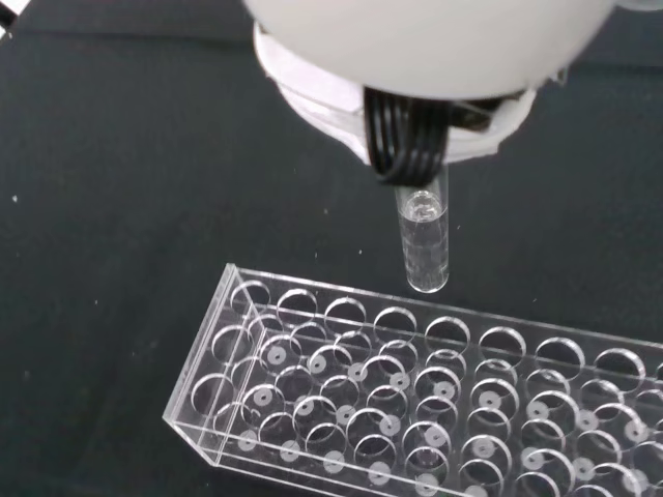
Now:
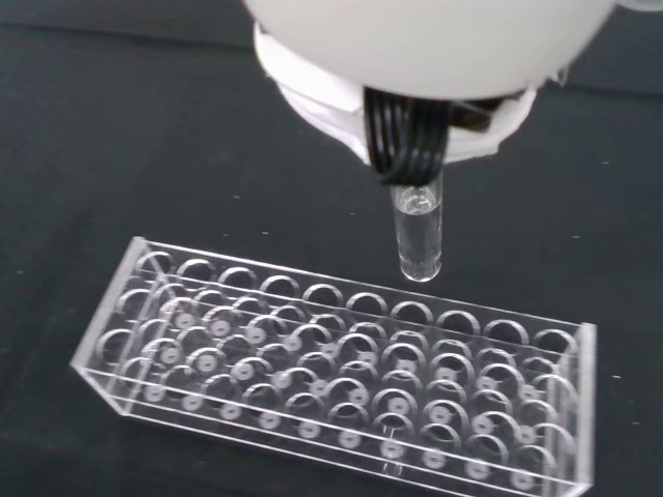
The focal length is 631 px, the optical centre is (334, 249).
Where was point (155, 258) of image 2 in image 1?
[247, 288]
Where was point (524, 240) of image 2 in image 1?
out of view
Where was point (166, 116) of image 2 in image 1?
[246, 126]
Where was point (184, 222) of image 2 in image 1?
[272, 243]
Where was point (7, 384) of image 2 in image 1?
[88, 430]
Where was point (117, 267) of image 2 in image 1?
[201, 295]
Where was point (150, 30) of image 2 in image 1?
[225, 34]
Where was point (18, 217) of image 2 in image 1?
[94, 241]
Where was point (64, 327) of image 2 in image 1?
[147, 364]
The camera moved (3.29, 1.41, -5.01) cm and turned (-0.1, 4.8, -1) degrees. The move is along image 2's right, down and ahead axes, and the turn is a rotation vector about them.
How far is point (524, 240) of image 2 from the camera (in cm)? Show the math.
In image 1: out of view, so can't triangulate
Estimated depth ≈ 43.4 cm
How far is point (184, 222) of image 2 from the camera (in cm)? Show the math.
In image 1: (272, 243)
Lens distortion: small
Corrected for the turn = (272, 243) rotated by (0.1, -4.8, 1) degrees = (218, 240)
Parallax in x = 218 − 184 = 34 px
Pixels from centre = 218 − 334 = -116 px
Depth = (focal length × move right − pixels from centre × move ahead) ÷ parallax = (631 × 3.29 − (-116) × (-5.01)) ÷ 34 = (2075.99 − 581.16) ÷ 34 = 1494.83 ÷ 34 = 44.0 cm
